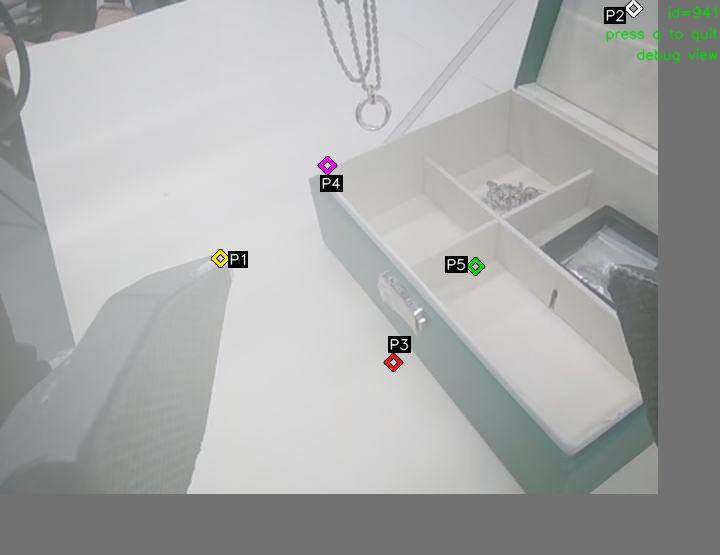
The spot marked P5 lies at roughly 346 mm from the camera.
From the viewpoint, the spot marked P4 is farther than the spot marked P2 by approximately 141 mm.
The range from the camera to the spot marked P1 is 101 mm.
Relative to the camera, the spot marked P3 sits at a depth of 318 mm.
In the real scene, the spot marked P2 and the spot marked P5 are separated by 183 mm, point to point.
